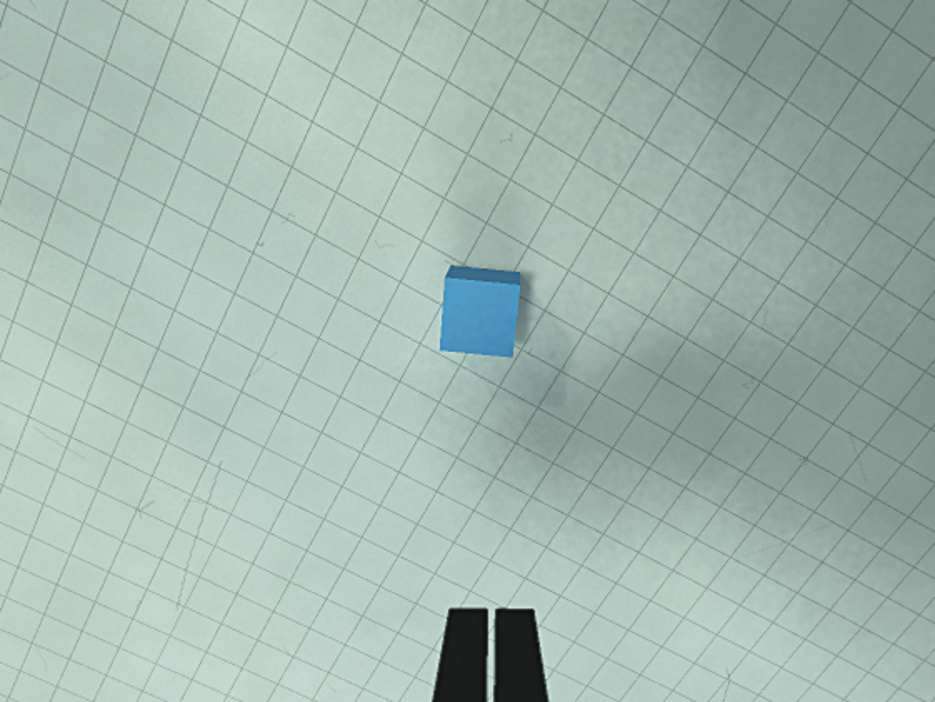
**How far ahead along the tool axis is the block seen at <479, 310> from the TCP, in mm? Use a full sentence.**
For the fingertips to be even with the block seen at <479, 310>, the arm must advance 177 mm.

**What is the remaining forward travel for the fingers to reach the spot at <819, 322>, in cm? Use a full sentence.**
In the gripper's forward direction, the gap from the tips to the spot at <819, 322> measures 20.1 cm.

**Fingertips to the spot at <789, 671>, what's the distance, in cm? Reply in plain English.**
Straight-line range from the fingertips to the spot at <789, 671>: 29.6 cm.

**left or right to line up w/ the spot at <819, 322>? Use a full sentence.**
From the hand's current position, the spot at <819, 322> is to the right.

